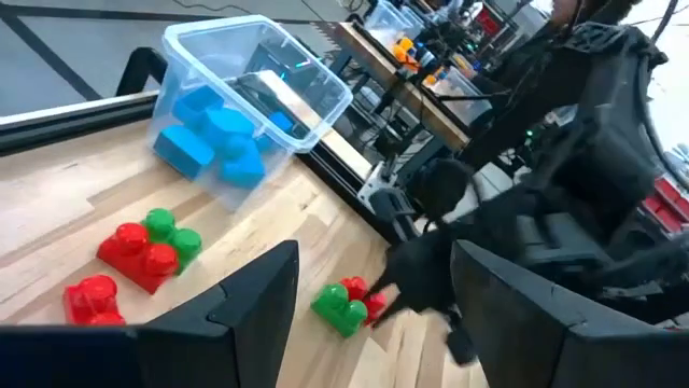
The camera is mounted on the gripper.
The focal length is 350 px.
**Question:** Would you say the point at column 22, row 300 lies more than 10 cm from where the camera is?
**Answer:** Yes.

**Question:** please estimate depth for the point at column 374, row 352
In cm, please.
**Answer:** Close to 44.8 cm.

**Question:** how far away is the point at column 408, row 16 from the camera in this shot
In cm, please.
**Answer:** About 204.5 cm.

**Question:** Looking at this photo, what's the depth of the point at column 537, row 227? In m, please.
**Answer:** The camera is 0.270 m from the point at column 537, row 227.

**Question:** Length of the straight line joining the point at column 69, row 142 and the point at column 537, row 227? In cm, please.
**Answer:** Just about 46.1 cm.

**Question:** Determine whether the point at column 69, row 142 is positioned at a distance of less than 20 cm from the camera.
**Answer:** No.

